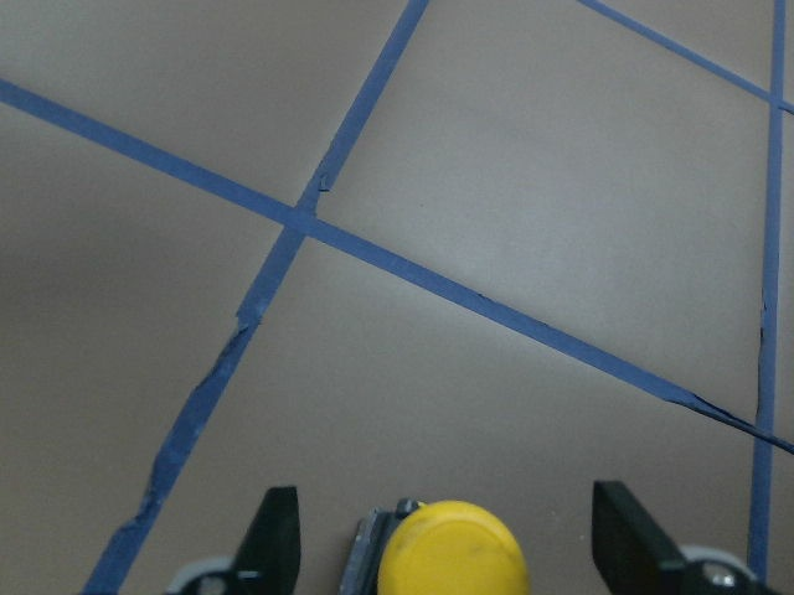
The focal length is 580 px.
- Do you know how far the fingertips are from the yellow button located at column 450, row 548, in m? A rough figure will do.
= 0.03
